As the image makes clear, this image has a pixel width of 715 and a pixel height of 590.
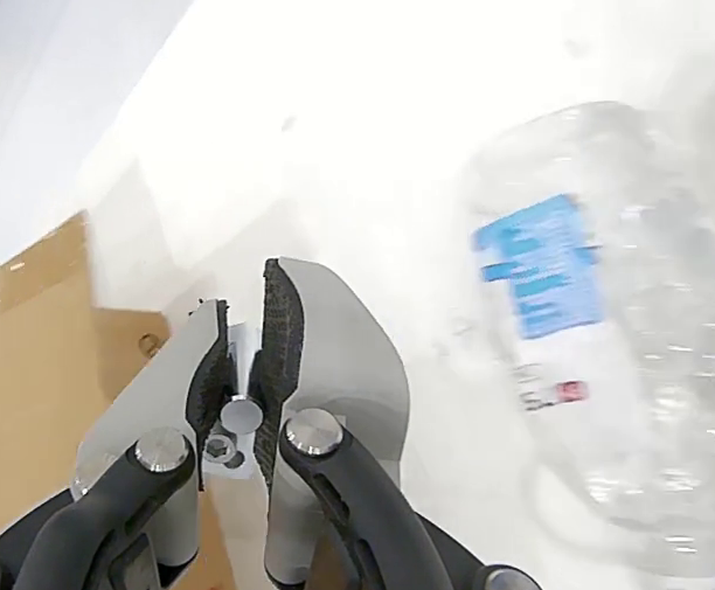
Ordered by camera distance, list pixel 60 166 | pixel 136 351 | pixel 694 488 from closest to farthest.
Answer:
pixel 694 488 < pixel 136 351 < pixel 60 166

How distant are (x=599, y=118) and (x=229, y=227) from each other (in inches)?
9.74

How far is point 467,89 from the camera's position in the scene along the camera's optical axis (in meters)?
0.285

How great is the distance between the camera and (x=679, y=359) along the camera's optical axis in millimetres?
199

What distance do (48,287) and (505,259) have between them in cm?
20.3

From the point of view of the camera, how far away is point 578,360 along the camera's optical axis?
0.206m

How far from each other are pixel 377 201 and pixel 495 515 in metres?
0.167

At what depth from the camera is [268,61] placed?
365 mm

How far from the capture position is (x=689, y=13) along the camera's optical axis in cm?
23.4

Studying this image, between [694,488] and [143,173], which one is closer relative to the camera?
[694,488]

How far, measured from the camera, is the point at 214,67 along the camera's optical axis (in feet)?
1.296

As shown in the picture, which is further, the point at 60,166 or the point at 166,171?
the point at 60,166

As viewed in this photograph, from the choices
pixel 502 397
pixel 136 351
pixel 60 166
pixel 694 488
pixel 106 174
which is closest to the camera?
pixel 694 488

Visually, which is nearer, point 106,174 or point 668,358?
point 668,358

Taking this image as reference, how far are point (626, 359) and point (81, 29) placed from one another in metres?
2.017

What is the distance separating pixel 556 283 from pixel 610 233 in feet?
0.077

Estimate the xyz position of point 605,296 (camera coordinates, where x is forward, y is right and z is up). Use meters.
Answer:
(0.202, 0.079, -0.001)

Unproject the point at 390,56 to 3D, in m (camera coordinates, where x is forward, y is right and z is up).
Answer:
(0.311, 0.014, 0.128)

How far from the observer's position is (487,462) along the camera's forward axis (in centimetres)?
27.4

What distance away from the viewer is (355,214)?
1.052ft

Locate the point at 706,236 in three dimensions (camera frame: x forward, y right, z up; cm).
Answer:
(20.3, 11.2, 1.9)

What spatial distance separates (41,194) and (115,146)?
1664 millimetres

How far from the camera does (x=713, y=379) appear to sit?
199 millimetres
